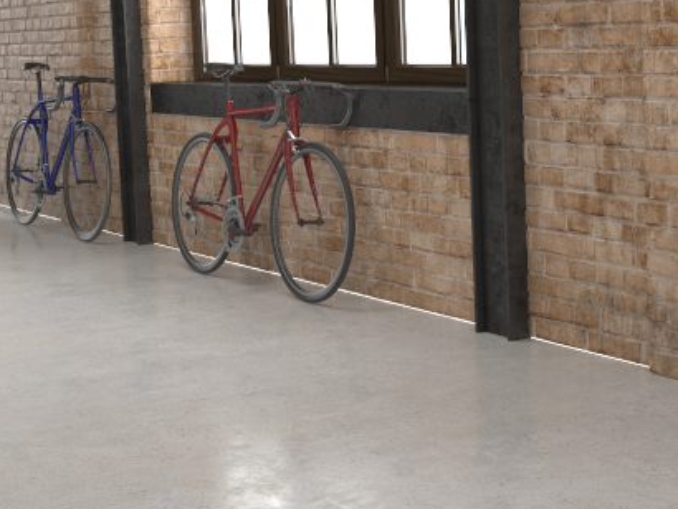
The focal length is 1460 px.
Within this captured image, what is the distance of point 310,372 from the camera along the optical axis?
5100 millimetres

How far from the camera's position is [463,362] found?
203 inches

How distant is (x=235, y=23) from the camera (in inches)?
306

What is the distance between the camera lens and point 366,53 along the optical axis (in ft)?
22.0

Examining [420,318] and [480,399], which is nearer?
[480,399]

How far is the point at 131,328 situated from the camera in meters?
6.01

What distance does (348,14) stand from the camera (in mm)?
6813

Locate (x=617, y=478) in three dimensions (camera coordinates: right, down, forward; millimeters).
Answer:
(718, 575, 3800)

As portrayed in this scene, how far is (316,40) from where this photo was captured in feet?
23.3

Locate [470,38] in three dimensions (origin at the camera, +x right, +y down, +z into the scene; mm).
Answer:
(492, -809, 5441)

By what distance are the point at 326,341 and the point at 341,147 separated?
1.20 meters

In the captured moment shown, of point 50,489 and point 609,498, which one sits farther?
point 50,489

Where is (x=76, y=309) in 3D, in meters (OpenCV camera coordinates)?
(-1.15, 0.24, 6.46)

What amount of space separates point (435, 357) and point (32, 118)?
17.7 feet

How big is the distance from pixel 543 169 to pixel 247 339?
4.35 ft

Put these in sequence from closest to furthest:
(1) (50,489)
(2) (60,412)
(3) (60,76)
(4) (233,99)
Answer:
(1) (50,489) < (2) (60,412) < (4) (233,99) < (3) (60,76)

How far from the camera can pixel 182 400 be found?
4798 mm

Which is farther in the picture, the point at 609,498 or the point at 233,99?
the point at 233,99

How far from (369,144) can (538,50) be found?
1219 millimetres

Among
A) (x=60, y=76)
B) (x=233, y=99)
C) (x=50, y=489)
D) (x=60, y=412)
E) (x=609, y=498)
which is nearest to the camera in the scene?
(x=609, y=498)

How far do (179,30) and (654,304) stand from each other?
4143 mm

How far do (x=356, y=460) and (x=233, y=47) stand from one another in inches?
164

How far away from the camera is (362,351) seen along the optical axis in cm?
539
